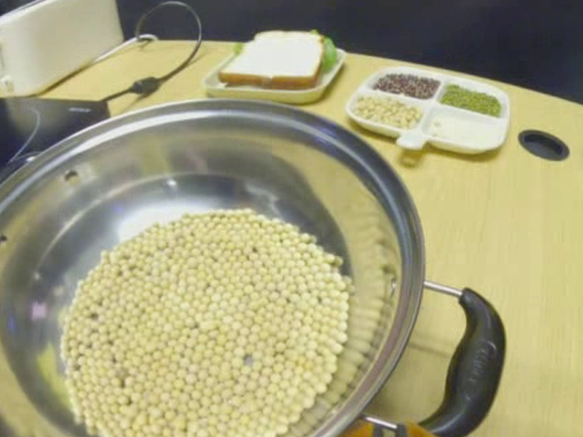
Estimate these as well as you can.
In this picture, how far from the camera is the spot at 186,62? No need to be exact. about 57cm
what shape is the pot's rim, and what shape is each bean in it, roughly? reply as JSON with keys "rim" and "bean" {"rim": "circular", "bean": "round"}
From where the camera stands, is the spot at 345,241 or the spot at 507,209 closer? the spot at 345,241
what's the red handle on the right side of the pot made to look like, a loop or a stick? It's a loop, but black, not red.
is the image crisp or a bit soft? It's a bit soft, with fine detail smeared.
